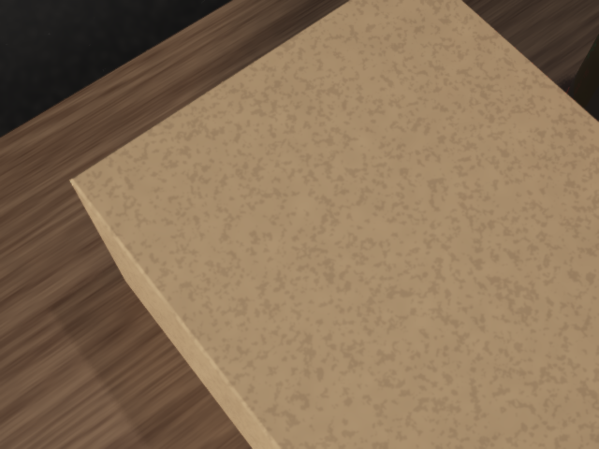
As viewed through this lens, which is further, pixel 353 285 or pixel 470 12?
pixel 470 12

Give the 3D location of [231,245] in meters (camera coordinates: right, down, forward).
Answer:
(-0.019, 0.006, 0.214)

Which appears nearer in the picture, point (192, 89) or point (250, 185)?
point (250, 185)

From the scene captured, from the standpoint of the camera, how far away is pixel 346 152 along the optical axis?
22.7 cm

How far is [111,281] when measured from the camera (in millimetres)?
300

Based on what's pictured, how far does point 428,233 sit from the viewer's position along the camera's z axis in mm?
216

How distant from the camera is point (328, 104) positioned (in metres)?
0.23

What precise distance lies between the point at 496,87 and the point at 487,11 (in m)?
0.13

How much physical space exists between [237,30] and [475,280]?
18.9 cm

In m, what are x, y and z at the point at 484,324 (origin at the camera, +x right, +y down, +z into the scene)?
(0.049, 0.026, 0.205)

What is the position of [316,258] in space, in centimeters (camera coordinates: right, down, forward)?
(0.5, 0.9, 21.3)

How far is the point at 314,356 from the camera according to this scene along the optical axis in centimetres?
20.1

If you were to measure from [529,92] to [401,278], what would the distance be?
74 mm

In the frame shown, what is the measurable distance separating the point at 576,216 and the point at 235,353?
10.2cm

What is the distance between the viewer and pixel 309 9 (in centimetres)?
35.5

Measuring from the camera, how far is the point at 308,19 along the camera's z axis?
0.35 metres

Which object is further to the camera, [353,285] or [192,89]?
[192,89]

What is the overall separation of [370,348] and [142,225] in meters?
0.07

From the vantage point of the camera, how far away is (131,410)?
0.28m

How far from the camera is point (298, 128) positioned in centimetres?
23.0

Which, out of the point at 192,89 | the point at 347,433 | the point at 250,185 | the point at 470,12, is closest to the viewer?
the point at 347,433

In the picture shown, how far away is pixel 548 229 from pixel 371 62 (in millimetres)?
74

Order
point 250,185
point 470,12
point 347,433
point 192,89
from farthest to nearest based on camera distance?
point 192,89 > point 470,12 > point 250,185 > point 347,433
